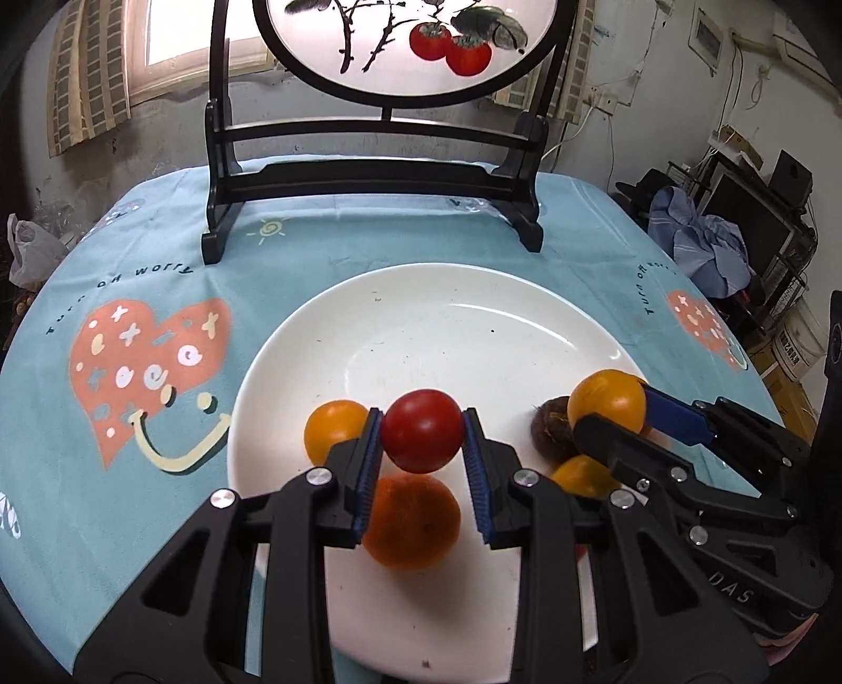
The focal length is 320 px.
How much is the width of the red tomato? (in cm) Number only.
2.9
Checking: how far is the tablecloth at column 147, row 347 from my camera right now? (in cm) Number only.
17.0
Determine whether the yellow fruit at column 330, row 426 or the white plate is closer to the camera.
yellow fruit
How far does the brown fruit at column 552, row 429 lie from the point of view of this shot? (in cm) Number only.
16.3
quick check: the dark wooden stand or the red tomato closer to cam?
red tomato
